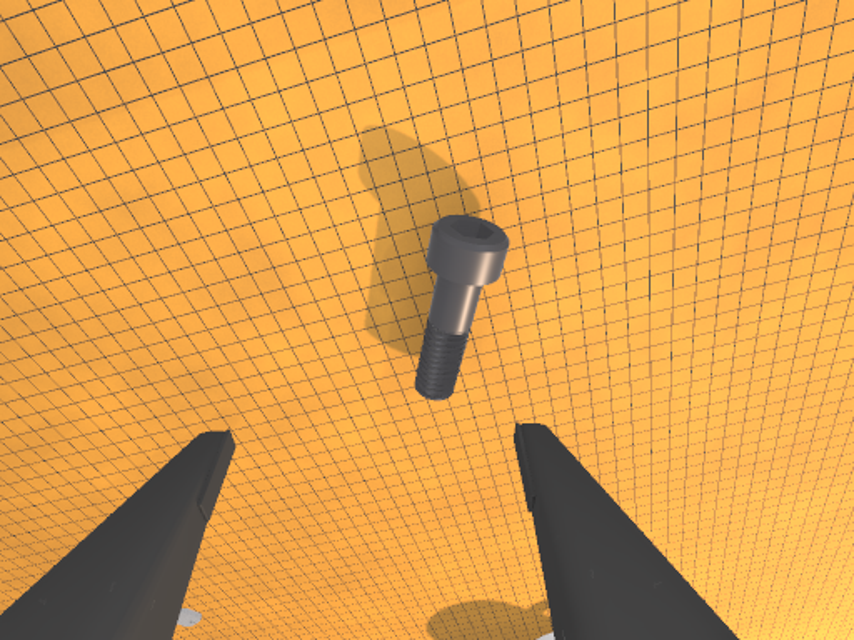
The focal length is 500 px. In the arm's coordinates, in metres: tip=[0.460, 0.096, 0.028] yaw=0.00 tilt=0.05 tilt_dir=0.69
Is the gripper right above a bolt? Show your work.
Bolt: at (456, 295)
Going straight down, the gripper lands at: (382, 228)
Gap right in the image ≈ 0.028 m
Gap up in the image ≈ -0.019 m
Image right, in the arm's axes = (cos(yaw), sin(yaw)) = (cos(0.00), sin(0.00)) = (1.000, 0.000)
Image up, in the arm's axes = (-sin(yaw), cos(yaw)) = (0.000, 1.000)
Move = gap right × image right + gap up × image up = 0.028 × (1.000, 0.000) + (-0.019) × (0.000, 1.000) = (0.028, -0.019) m
Target = tip + move = (0.460, 0.096) + (0.028, -0.019) = (0.488, 0.077) m
Length of the move = √(0.028² + (-0.019)²) = 0.034 m
Lined up (within 0.02 m)? 0.034 ≥ 0.02, so no
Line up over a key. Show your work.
Key: at (189, 617)
Going straight down, the gripper lands at: (382, 228)
Gap right in the image ≈ -0.167 m
Gap up in the image ≈ -0.311 m
Image right, in the arm's axes = (cos(yaw), sin(yaw)) = (cos(0.00), sin(0.00)) = (1.000, 0.000)
Image up, in the arm's axes = (-sin(yaw), cos(yaw)) = (0.000, 1.000)
Move = gap right × image right + gap up × image up = -0.167 × (1.000, 0.000) + (-0.311) × (0.000, 1.000) = (-0.167, -0.311) m
Target = tip + move = (0.460, 0.096) + (-0.167, -0.311) = (0.293, -0.215) m
Length of the move = √((-0.167)² + (-0.311)²) = 0.353 m
Lined up before moving (within 0.02 m)? 0.353 ≥ 0.02, so no
